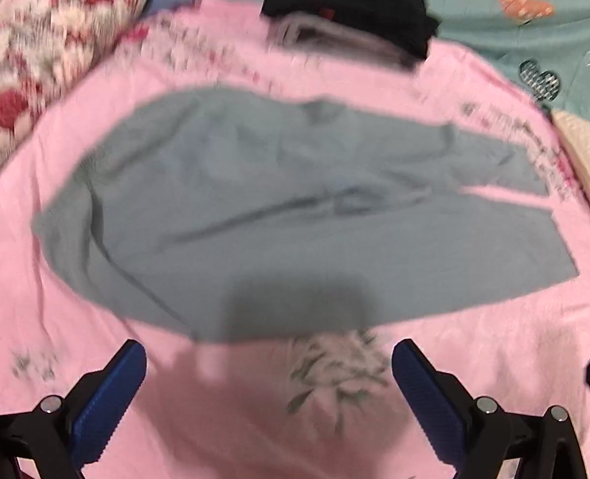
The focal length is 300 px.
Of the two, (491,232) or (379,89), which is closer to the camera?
(491,232)

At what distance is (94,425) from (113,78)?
456mm

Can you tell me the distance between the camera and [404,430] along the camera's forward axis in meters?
0.162

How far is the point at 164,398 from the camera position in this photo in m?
0.152

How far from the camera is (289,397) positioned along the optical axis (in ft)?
0.549

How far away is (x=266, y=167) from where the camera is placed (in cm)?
27.4

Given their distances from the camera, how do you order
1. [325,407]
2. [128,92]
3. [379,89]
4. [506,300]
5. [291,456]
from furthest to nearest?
[379,89] > [128,92] > [506,300] > [325,407] > [291,456]

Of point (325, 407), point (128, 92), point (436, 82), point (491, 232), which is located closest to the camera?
point (325, 407)

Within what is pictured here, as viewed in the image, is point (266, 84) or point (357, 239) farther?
point (266, 84)

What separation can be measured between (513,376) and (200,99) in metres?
0.425

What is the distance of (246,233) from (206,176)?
7.1 cm

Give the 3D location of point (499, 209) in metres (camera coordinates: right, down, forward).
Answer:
(0.258, -0.041, 0.315)

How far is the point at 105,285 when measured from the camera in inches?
7.27

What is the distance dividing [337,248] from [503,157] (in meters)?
0.360

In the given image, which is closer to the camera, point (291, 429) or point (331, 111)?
point (291, 429)

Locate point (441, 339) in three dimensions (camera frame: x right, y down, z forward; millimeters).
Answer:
(118, 77, 209)

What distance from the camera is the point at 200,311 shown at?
0.192m

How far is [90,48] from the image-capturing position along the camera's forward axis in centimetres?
31.8

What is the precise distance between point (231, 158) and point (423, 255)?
0.643 ft

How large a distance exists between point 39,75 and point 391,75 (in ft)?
1.727

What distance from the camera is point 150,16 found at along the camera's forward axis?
0.432 metres

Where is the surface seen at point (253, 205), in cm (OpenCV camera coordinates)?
(-3.3, -2.8, 24.1)

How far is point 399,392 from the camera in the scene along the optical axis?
0.586 feet
